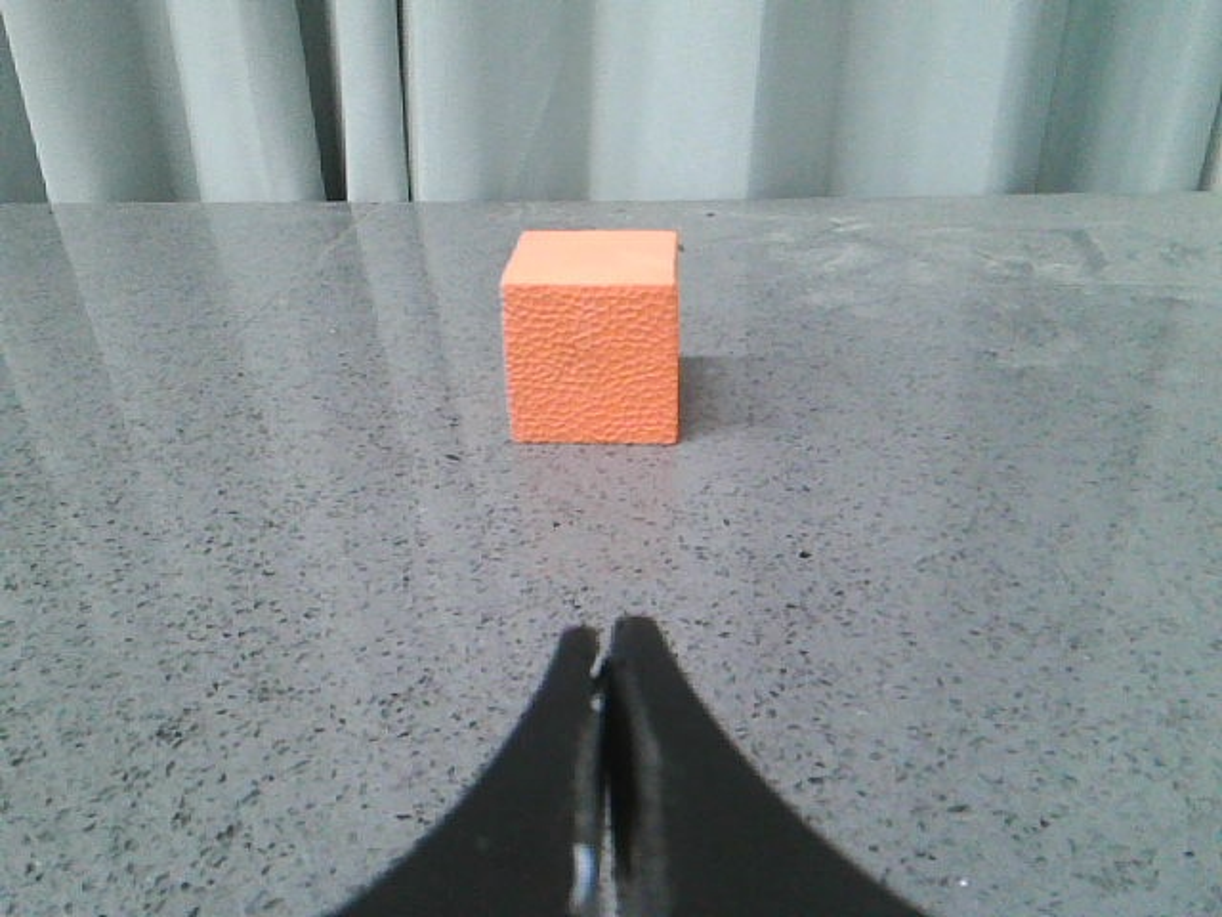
To grasp the orange cube seen at <594, 339>, the gripper must open about 58 mm.
Seen from the camera, the orange cube seen at <594, 339> lies at a depth of 315 mm.
